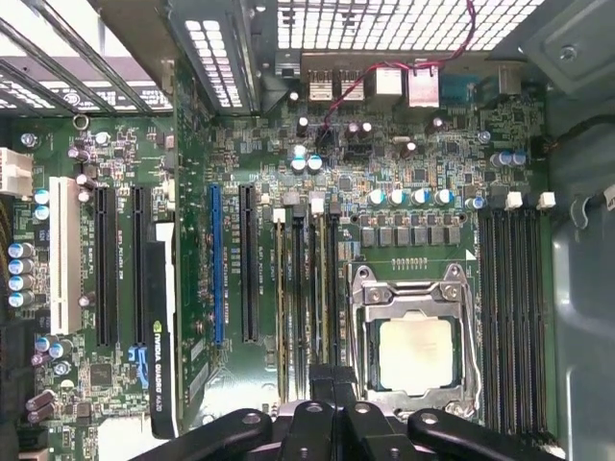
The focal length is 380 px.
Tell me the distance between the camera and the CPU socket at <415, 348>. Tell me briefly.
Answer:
About 0.222 m from the camera.
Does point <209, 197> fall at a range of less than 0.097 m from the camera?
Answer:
No
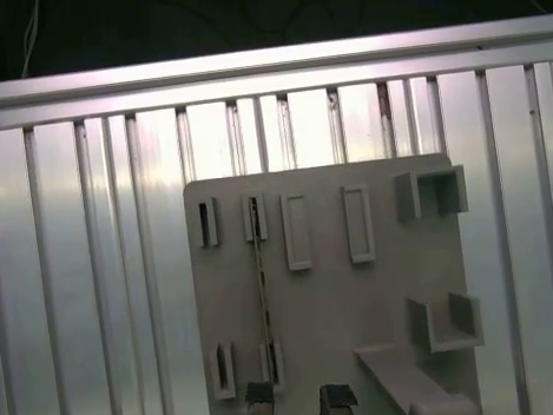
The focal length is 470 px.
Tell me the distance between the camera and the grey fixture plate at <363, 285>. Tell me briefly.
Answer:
About 0.355 m from the camera.
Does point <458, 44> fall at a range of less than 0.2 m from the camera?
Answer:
No
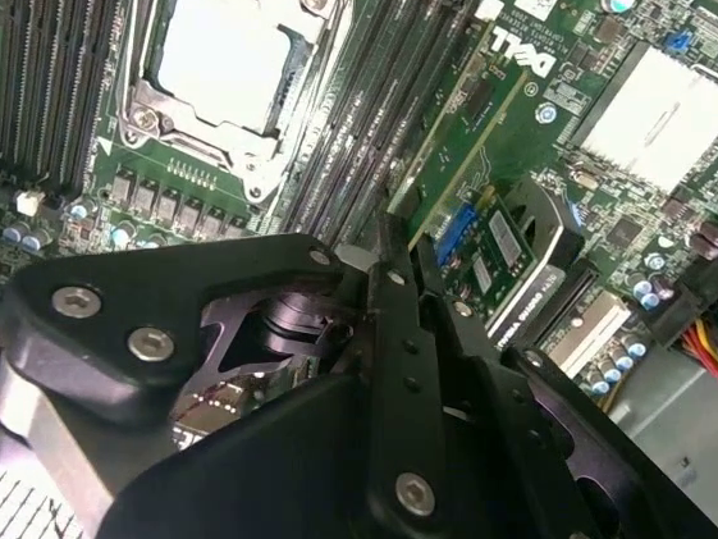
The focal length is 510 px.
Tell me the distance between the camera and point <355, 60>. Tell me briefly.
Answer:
About 0.192 m from the camera.
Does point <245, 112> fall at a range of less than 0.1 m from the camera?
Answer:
No
